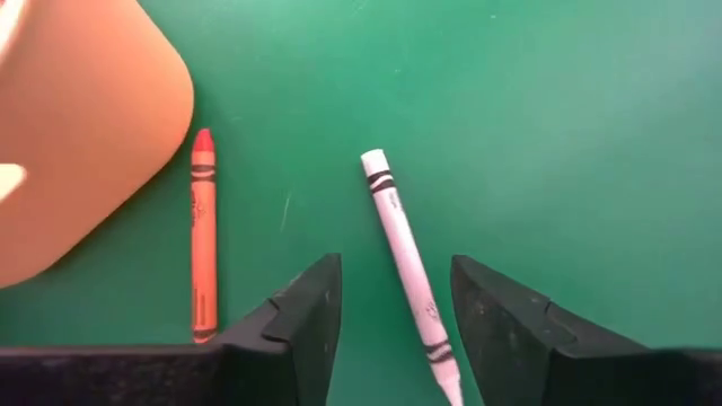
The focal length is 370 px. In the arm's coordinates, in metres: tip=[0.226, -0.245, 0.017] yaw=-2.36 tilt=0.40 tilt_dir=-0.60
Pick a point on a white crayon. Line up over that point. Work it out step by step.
White crayon: at (407, 262)
Spot straight below the gripper: (397, 263)
Gap right in the image ~ 0.003 m
Gap up in the image ~ 0.000 m
Image right, in the arm's axes = (cos(yaw), sin(yaw)) = (cos(-2.36), sin(-2.36)) = (-0.710, -0.704)
Image up, in the arm's axes = (-sin(yaw), cos(yaw)) = (0.704, -0.710)
Move = gap right * image right + gap up * image up = 0.003 * (-0.710, -0.704) + 0.000 * (0.704, -0.710) = (-0.002, -0.002) m
New position = tip + move = (0.226, -0.245) + (-0.002, -0.002) = (0.224, -0.247) m
Length of the move = sqrt((-0.002)**2 + (-0.002)**2) = 0.003 m
Already lined up (within 0.02 m)? 0.003 < 0.02, so yes
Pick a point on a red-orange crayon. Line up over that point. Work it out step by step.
Red-orange crayon: at (202, 230)
Spot straight below the gripper: (397, 263)
Gap right in the image ~ -0.073 m
Gap up in the image ~ 0.012 m
Image right, in the arm's axes = (cos(yaw), sin(yaw)) = (cos(-2.36), sin(-2.36)) = (-0.710, -0.704)
Image up, in the arm's axes = (-sin(yaw), cos(yaw)) = (0.704, -0.710)
Move = gap right * image right + gap up * image up = -0.073 * (-0.710, -0.704) + 0.012 * (0.704, -0.710) = (0.060, 0.043) m
New position = tip + move = (0.226, -0.245) + (0.060, 0.043) = (0.286, -0.202) m
Length of the move = sqrt(0.060**2 + 0.043**2) = 0.074 m
Already lined up (within 0.02 m)? 0.074 >= 0.02, so no
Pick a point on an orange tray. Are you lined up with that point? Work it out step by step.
Orange tray: at (78, 124)
Spot straight below the gripper: (397, 263)
Gap right in the image ~ -0.081 m
Gap up in the image ~ 0.040 m
Image right, in the arm's axes = (cos(yaw), sin(yaw)) = (cos(-2.36), sin(-2.36)) = (-0.710, -0.704)
Image up, in the arm's axes = (-sin(yaw), cos(yaw)) = (0.704, -0.710)
Move = gap right * image right + gap up * image up = -0.081 * (-0.710, -0.704) + 0.040 * (0.704, -0.710) = (0.086, 0.029) m
New position = tip + move = (0.226, -0.245) + (0.086, 0.029) = (0.312, -0.216) m
Length of the move = sqrt(0.086**2 + 0.029**2) = 0.091 m
Lined up (within 0.02 m)? 0.091 >= 0.02, so no
